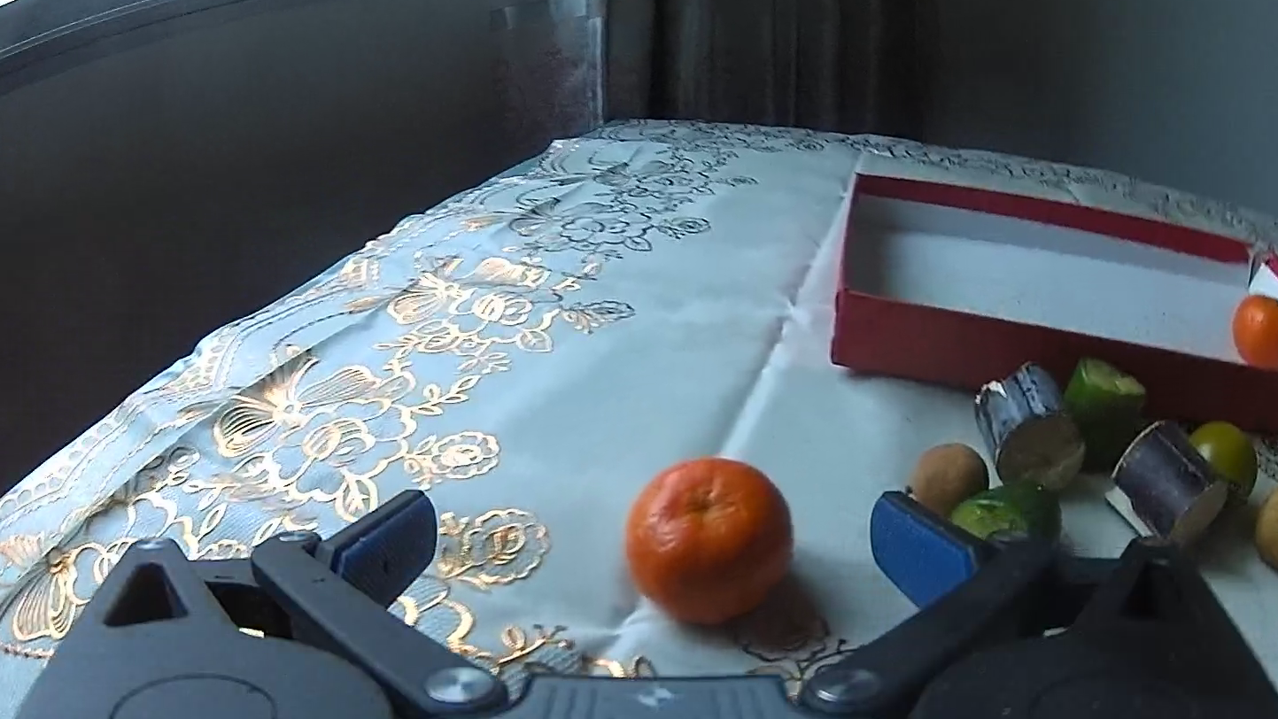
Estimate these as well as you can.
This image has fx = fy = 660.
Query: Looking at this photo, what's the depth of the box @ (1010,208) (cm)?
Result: 37.7 cm
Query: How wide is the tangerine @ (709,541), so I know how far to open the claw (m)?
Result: 0.044 m
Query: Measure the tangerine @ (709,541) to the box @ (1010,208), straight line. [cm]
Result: 33.6 cm
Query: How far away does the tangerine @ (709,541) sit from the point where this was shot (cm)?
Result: 15.5 cm
